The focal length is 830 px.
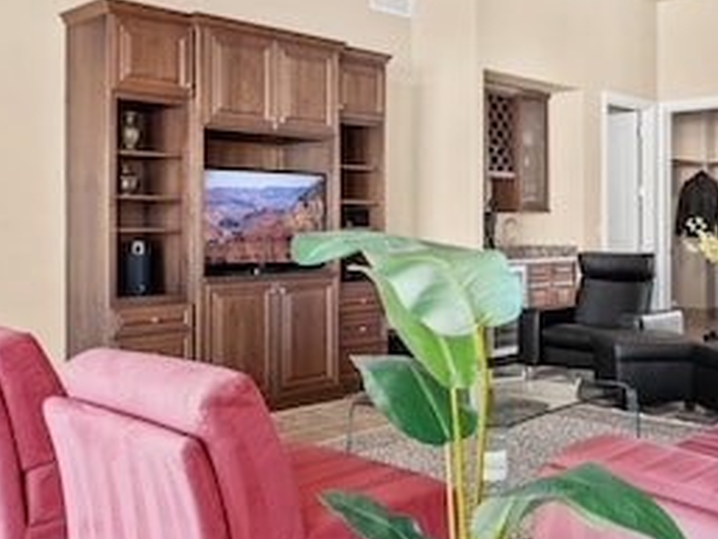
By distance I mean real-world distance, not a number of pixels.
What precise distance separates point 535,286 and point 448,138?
4.76 feet

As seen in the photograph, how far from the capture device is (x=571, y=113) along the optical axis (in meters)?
7.57

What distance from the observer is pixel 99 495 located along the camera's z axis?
221cm

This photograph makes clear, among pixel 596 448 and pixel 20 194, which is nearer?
pixel 596 448

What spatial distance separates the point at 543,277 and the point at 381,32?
246 centimetres

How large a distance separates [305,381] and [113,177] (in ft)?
5.98

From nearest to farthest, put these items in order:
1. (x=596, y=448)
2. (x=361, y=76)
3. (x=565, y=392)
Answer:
1. (x=596, y=448)
2. (x=565, y=392)
3. (x=361, y=76)

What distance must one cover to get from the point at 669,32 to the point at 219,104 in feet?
18.1

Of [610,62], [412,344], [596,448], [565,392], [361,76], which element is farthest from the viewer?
[610,62]

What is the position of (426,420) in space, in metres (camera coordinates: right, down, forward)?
(0.12, 0.26, 1.49)

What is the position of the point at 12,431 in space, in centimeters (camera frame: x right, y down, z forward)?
(-111, 51, 278)

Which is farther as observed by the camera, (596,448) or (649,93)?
(649,93)

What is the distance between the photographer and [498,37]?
21.7ft

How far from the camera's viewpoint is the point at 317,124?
219 inches

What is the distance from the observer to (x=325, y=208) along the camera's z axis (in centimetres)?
570

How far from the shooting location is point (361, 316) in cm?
593

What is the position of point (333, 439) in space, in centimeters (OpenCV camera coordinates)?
(-13, 93, 470)

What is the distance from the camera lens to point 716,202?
8805mm

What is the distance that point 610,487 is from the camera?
1259 mm

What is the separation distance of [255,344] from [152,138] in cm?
145

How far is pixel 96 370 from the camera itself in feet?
7.32

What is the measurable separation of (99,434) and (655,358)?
4002 millimetres

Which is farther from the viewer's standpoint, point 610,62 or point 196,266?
point 610,62
